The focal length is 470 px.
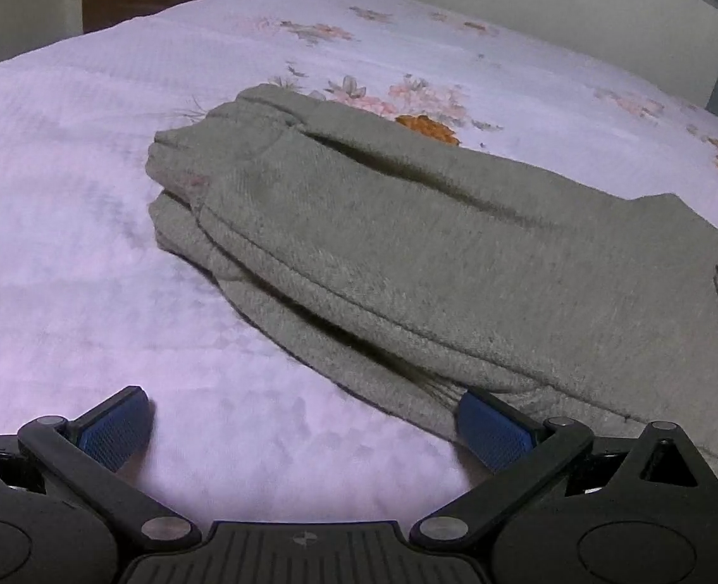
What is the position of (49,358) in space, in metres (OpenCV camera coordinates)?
(-0.097, 0.022, 0.126)

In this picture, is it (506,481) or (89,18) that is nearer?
(506,481)

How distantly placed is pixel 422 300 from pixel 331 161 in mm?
86

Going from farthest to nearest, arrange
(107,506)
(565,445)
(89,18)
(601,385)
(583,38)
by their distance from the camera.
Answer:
(89,18) → (583,38) → (601,385) → (565,445) → (107,506)

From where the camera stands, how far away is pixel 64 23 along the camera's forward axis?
5.422ft

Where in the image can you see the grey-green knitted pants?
(433, 245)

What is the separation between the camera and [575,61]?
0.846 meters

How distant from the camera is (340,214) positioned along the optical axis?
0.604ft

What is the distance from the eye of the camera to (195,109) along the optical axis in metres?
0.296

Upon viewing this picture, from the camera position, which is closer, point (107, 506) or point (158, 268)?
point (107, 506)

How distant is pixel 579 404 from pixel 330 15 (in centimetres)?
67.2

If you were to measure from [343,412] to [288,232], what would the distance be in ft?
0.213

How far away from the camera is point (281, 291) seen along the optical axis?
156 mm

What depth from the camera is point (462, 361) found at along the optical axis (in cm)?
14.4

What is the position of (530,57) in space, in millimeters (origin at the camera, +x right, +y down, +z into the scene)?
(305, -396, 711)

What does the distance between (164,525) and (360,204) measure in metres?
0.153

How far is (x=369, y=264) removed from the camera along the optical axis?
16.6 centimetres

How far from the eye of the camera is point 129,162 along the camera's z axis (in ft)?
0.748
